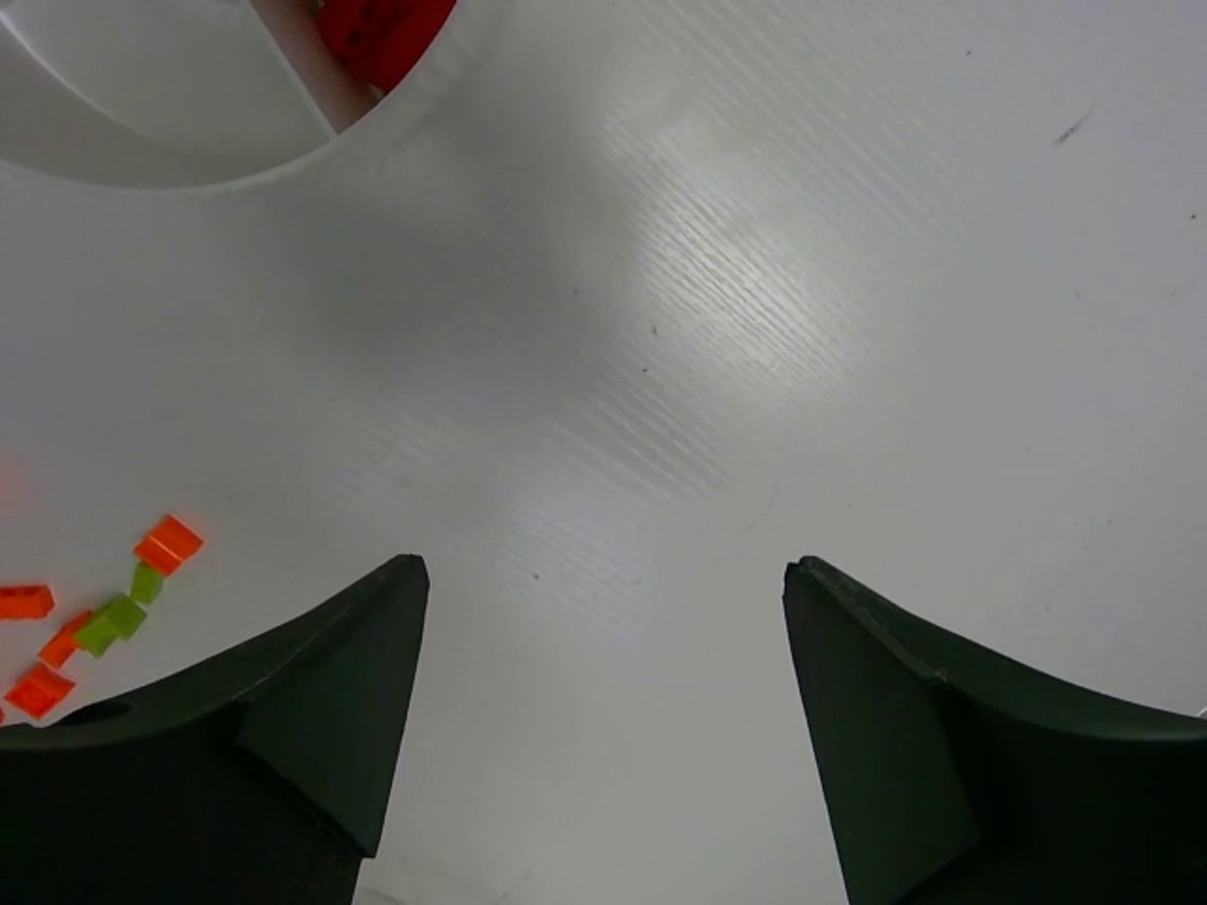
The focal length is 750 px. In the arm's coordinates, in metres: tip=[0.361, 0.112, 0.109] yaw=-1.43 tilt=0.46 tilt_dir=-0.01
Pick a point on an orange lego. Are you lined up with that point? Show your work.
Orange lego: pixel (40, 689)
Going straight down, the gripper lands at: (578, 384)
Offset right in the picture ≈ -0.216 m
Offset up in the picture ≈ -0.120 m
Picture right, in the arm's axes = (cos(yaw), sin(yaw)) = (cos(-1.43), sin(-1.43)) = (0.140, -0.990)
Picture up, in the arm's axes = (-sin(yaw), cos(yaw)) = (0.990, 0.140)
Move = offset right * picture right + offset up * picture up = -0.216 * (0.140, -0.990) + (-0.120) * (0.990, 0.140) = (-0.149, 0.197) m
Target = tip + move = (0.361, 0.112) + (-0.149, 0.197) = (0.212, 0.309) m
Distance to move = sqrt((-0.149)^2 + 0.197^2) = 0.247 m
Lined up (within 0.02 m)? 0.247 >= 0.02, so no
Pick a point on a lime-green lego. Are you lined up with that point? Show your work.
Lime-green lego: pixel (148, 583)
Going straight down, the gripper lands at: (578, 384)
Offset right in the picture ≈ -0.163 m
Offset up in the picture ≈ -0.071 m
Picture right, in the arm's axes = (cos(yaw), sin(yaw)) = (cos(-1.43), sin(-1.43)) = (0.140, -0.990)
Picture up, in the arm's axes = (-sin(yaw), cos(yaw)) = (0.990, 0.140)
Move = offset right * picture right + offset up * picture up = -0.163 * (0.140, -0.990) + (-0.071) * (0.990, 0.140) = (-0.093, 0.151) m
Target = tip + move = (0.361, 0.112) + (-0.093, 0.151) = (0.268, 0.263) m
Distance to move = sqrt((-0.093)^2 + 0.151^2) = 0.177 m
Lined up (within 0.02 m)? 0.177 >= 0.02, so no
